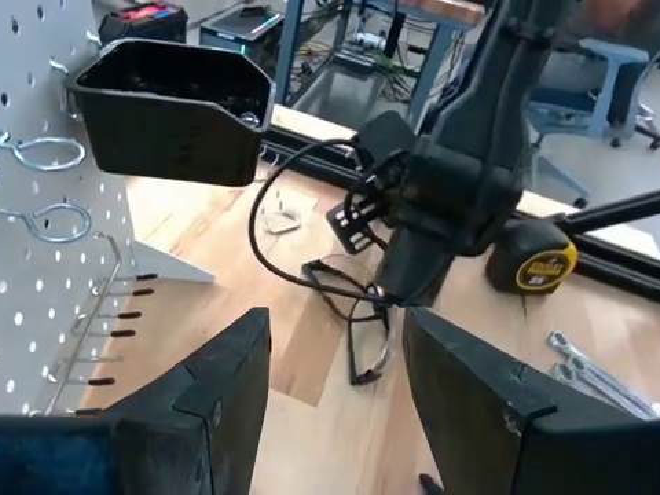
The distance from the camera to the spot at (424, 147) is 12.2 in.
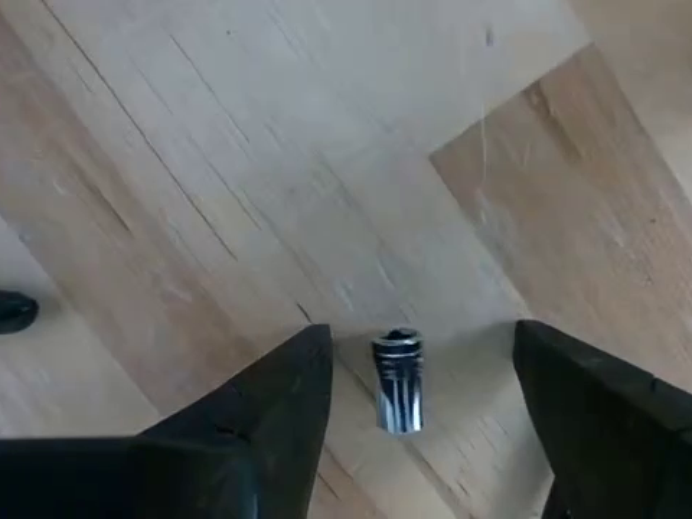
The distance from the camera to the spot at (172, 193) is 4.0 in.
